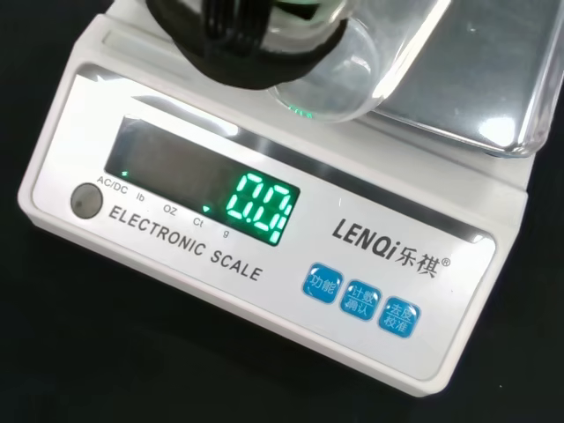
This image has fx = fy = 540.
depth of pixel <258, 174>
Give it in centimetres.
It's roughly 21.5 cm from the lens.
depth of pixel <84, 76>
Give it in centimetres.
It's roughly 21.9 cm from the lens.
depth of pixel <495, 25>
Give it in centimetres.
It's roughly 21.9 cm from the lens.
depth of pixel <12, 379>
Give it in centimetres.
It's roughly 21.4 cm from the lens.
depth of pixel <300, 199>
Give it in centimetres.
It's roughly 21.4 cm from the lens.
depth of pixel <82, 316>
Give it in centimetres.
It's roughly 22.5 cm from the lens.
